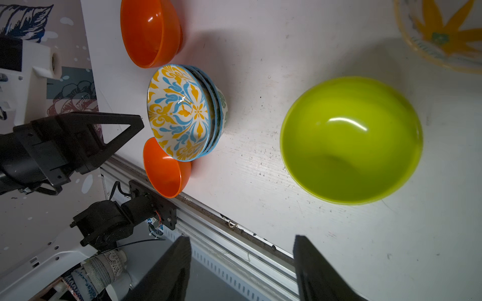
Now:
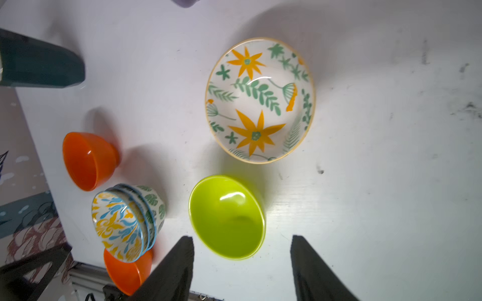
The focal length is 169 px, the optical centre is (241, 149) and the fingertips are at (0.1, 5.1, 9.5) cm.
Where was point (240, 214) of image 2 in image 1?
[337, 155]
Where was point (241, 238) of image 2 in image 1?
[334, 182]
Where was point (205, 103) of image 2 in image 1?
out of view
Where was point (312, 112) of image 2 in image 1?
out of view
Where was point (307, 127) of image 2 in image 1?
out of view
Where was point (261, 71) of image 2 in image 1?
out of view
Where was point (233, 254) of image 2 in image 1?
[317, 191]
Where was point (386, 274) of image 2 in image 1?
out of view
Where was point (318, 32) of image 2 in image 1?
out of view
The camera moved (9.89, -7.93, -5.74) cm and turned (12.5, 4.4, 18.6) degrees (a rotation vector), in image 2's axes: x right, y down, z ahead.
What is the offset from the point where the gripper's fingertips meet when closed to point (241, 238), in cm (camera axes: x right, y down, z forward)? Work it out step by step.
In image 1: (334, 182)
Lens distortion: small
Corrected for the turn = (334, 182) rotated by (-12.5, -4.4, -18.6) degrees = (333, 189)
Parallax in x = 333 − 241 = 92 px
Pixels from centre = 333 − 241 = 92 px
Depth = (focal length × move right − pixels from centre × move ahead) / parallax = (169 × 9.89 − 92 × (-5.74)) / 92 = (1671.41 − (-528.08)) / 92 = 2199.49 / 92 = 23.9 cm
Right of the camera ≈ 0.1 cm
Down from the camera ≈ 11.8 cm
From the fingertips = (right, down, depth) − fingertips = (0.1, 11.8, 23.9) − (0.1, 5.1, 9.5) = (0.0, 6.7, 14.4) cm
Would the fingertips close on that exact spot? no
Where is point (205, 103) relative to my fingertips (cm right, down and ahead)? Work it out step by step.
In image 1: out of view, so can't triangulate
Depth ≈ 20.4 cm
Right of the camera ≈ -4.2 cm
Down from the camera ≈ -5.1 cm
From the fingertips = (right, down, depth) − fingertips = (-4.2, -5.1, 20.4) − (0.1, 5.1, 9.5) = (-4.3, -10.2, 10.9) cm
Would the fingertips close on that exact spot? no
